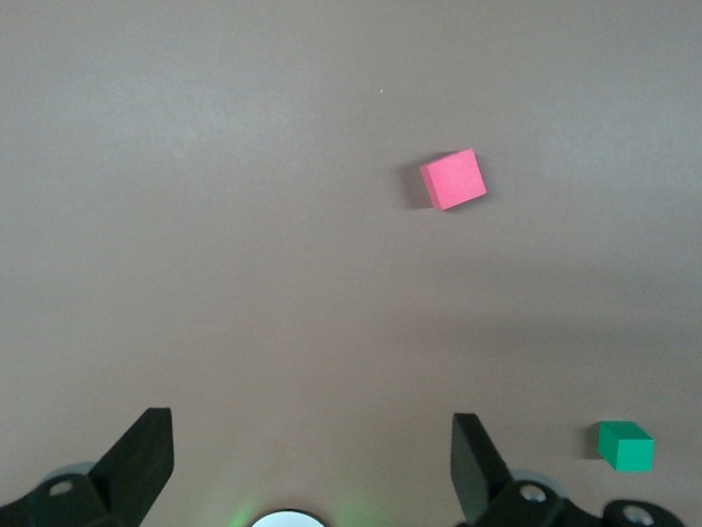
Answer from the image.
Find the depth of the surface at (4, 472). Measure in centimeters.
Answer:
72.5 cm
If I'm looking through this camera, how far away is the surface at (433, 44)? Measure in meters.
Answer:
0.616 m
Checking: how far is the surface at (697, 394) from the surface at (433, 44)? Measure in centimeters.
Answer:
63.1 cm
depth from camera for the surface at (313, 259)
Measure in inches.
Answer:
26.2 in
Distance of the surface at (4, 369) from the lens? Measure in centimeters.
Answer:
69.4 cm
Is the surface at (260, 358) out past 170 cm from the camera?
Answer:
no
